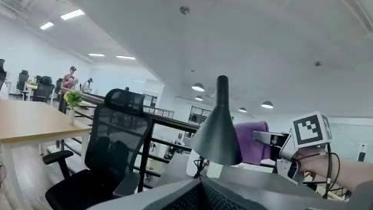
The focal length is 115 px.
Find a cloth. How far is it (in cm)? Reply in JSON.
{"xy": [249, 143], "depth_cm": 32.1}
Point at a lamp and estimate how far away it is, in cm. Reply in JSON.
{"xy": [218, 134], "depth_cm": 27.0}
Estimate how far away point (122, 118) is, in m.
0.78
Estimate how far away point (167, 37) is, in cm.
282.5
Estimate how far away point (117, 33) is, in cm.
161.2
